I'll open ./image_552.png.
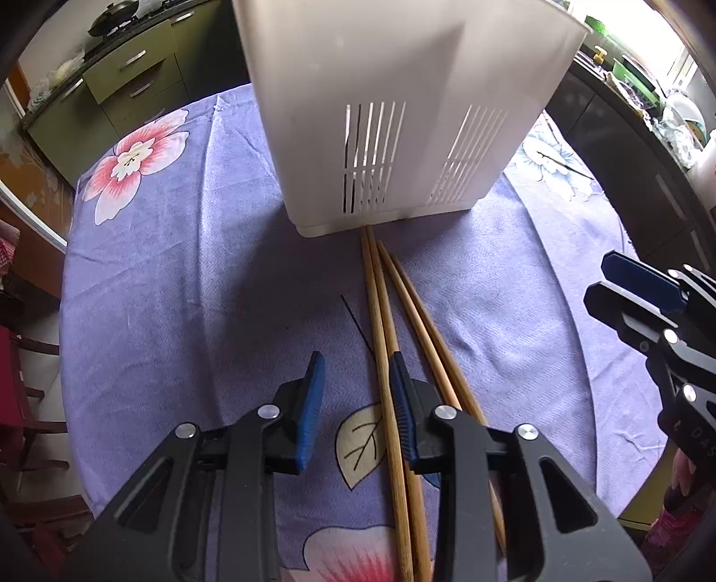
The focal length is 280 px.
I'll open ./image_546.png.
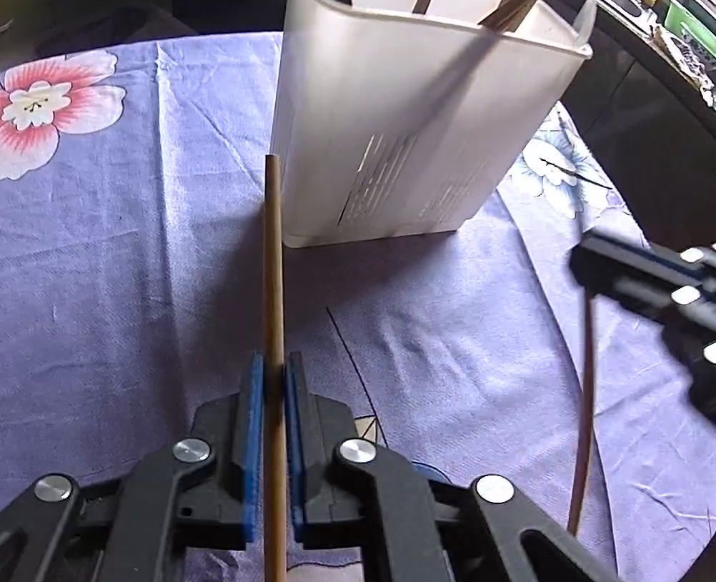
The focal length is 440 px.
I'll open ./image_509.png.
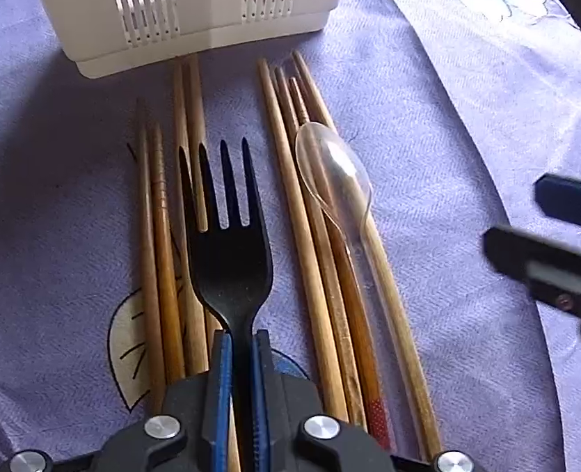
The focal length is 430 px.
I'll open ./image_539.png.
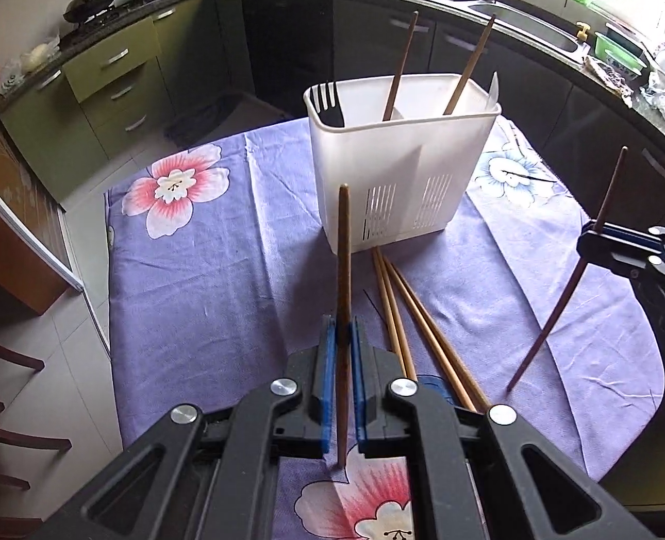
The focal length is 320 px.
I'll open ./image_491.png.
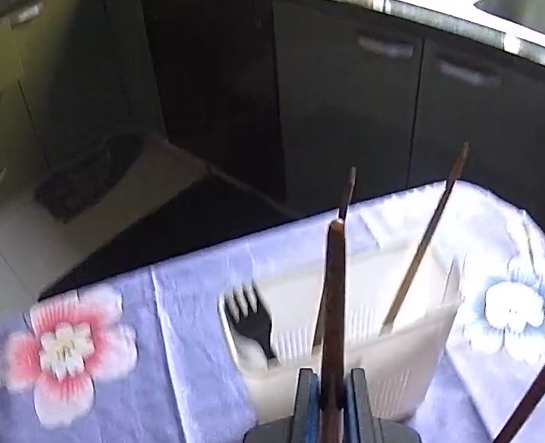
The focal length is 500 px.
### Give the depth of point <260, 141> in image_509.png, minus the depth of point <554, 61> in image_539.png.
-302 mm

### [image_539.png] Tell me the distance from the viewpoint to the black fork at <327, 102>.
221 mm

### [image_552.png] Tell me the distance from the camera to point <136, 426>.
125 mm

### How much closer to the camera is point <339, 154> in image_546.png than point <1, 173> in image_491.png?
1511 mm

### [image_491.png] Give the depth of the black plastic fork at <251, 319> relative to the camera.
321 mm

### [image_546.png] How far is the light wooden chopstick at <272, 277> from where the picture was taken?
139 mm

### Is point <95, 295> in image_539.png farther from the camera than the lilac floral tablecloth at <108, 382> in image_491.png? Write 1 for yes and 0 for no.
1

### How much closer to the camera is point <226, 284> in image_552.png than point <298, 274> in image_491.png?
156 mm

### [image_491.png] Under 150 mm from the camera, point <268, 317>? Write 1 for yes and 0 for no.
0

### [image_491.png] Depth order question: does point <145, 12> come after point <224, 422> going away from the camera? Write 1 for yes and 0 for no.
1

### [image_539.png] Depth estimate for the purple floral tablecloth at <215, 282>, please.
314 mm

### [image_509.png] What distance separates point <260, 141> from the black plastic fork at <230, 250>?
70 mm

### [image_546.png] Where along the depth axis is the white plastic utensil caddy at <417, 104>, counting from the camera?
178 mm

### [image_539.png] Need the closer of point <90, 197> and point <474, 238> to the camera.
point <474, 238>

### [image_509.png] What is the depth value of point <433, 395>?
165 mm

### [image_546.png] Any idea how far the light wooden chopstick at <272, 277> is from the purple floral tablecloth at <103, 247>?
155 mm

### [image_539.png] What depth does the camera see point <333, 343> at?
106 mm

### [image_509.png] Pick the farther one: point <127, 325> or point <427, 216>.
point <427, 216>

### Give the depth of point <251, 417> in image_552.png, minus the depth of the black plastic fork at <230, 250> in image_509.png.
-62 mm

